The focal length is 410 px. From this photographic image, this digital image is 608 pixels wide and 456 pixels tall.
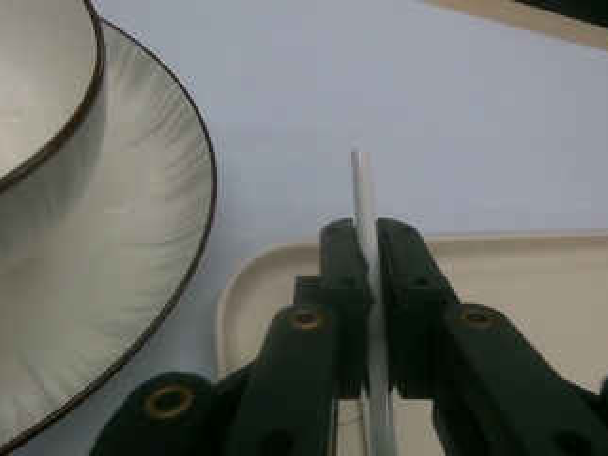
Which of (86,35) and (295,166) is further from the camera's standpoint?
(295,166)

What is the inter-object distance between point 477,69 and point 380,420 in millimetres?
307

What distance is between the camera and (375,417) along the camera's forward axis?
0.086 m

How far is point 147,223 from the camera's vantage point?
0.503 ft

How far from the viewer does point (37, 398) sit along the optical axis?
107mm

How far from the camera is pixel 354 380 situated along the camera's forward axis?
0.078 meters

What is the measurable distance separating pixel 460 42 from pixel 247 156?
235 mm

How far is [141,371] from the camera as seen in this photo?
0.137m

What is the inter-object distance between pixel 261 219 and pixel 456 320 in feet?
0.406

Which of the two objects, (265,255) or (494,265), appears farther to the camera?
(494,265)

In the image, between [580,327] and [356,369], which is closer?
[356,369]

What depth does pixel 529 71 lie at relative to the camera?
0.344 metres

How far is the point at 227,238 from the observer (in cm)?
17.2

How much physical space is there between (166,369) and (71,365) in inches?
1.23

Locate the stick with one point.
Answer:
(361,187)

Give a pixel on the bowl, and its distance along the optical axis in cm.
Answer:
[8, 105], 15.0 cm

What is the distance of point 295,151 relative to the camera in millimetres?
211

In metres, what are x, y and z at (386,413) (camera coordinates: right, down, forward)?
(0.017, 0.039, 0.086)

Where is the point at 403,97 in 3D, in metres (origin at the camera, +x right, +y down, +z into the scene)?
(0.065, -0.085, 0.264)
